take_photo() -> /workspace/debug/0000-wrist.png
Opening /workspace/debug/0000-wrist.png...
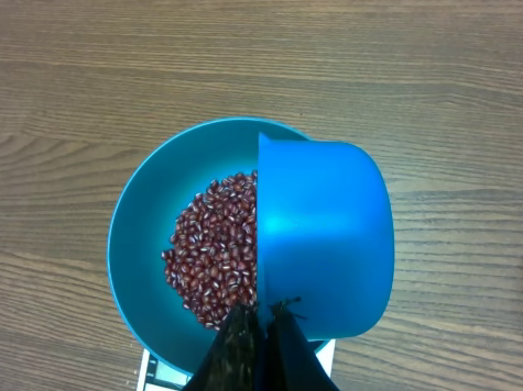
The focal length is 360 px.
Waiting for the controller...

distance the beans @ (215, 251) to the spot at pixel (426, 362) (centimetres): 19.2
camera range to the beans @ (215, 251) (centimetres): 27.1
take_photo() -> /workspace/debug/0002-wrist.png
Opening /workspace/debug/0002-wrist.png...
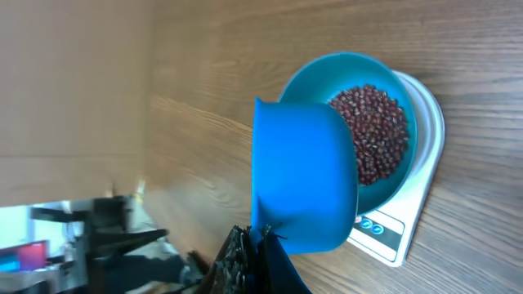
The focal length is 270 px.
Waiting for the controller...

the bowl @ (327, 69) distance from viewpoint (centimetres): 29.4
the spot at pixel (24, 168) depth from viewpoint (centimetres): 74.4
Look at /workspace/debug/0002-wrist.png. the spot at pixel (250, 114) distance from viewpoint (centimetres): 51.8
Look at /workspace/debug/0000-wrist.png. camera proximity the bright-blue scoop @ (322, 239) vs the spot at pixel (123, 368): bright-blue scoop @ (322, 239)
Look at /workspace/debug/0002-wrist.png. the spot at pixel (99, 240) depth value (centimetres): 27.3
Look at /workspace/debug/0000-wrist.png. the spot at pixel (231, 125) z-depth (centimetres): 24.7
